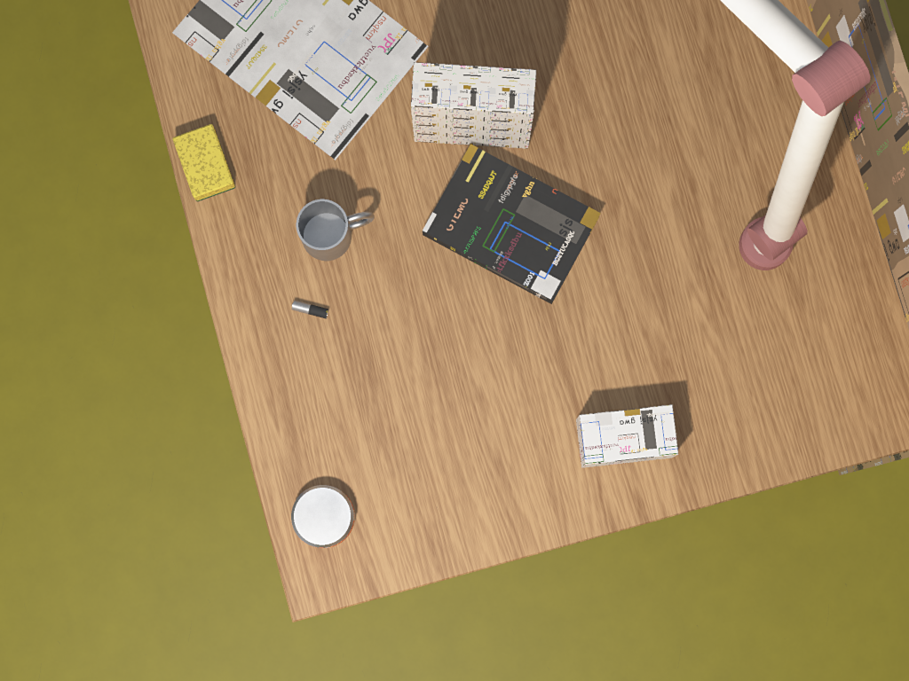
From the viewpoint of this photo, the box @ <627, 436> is 2.5 metres away.
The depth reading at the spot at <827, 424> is 2.6 metres.
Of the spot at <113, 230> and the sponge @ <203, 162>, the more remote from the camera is the spot at <113, 230>.
